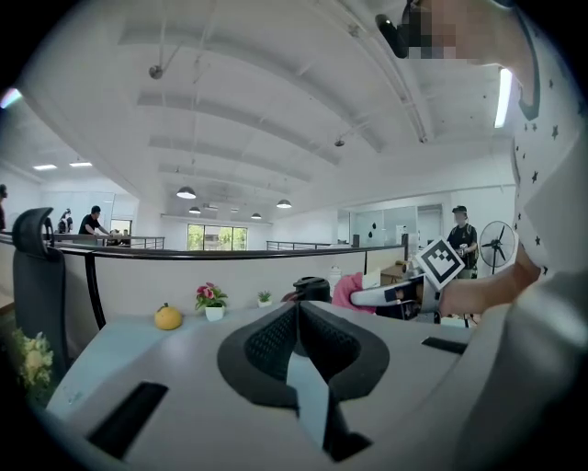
### Depth reading at the spot at pixel x=315, y=152? Give it in m.
It's 3.67 meters away.

### Order the kettle near x=311, y=287 and the spot at pixel x=282, y=228 by distance to the camera: which is closest?
The kettle near x=311, y=287, by the look of it.

### Which is closer to the camera if you compare the spot at pixel x=361, y=295 and the spot at pixel x=181, y=184?
The spot at pixel x=361, y=295, it seems.

### When you look at this picture and think about how far things are from the camera, which would you say is nearer, the spot at pixel x=293, y=215 or the spot at pixel x=367, y=236?
I'd say the spot at pixel x=367, y=236.

### Would you say the spot at pixel x=299, y=189 sits under 3 meters away from the camera?
no

### Could you tell me how far apart the spot at pixel x=282, y=228 and the kettle near x=311, y=287 really are? Give it in m.
I get 5.67 meters.

